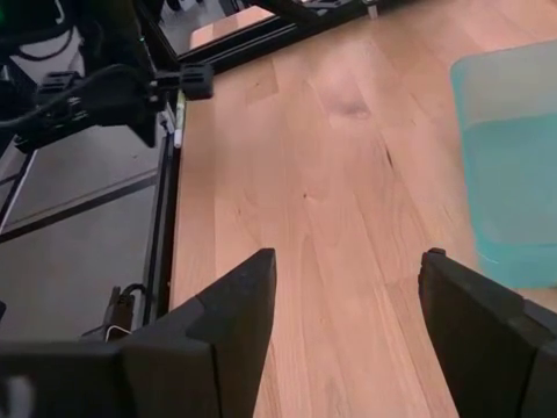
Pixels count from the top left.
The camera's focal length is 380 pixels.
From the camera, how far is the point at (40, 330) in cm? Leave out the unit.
158
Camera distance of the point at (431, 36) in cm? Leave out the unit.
44
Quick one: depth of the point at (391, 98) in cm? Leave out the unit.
40
